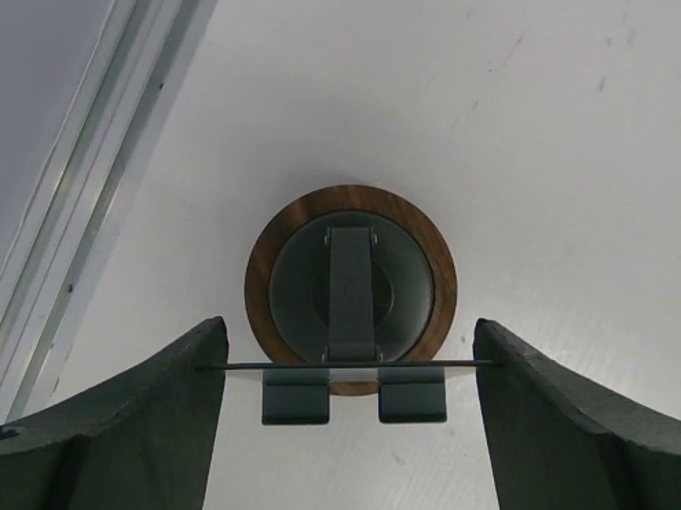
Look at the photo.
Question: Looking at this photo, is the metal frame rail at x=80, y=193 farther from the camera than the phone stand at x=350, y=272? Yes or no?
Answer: Yes

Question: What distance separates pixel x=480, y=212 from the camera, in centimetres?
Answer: Roughly 26.5 cm from the viewpoint.

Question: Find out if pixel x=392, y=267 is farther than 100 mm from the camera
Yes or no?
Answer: Yes

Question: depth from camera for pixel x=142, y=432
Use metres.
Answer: Estimated at 0.089 m.

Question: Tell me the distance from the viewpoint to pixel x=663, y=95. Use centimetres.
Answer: About 26.1 cm.

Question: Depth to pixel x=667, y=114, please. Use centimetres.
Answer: Depth: 26.0 cm.

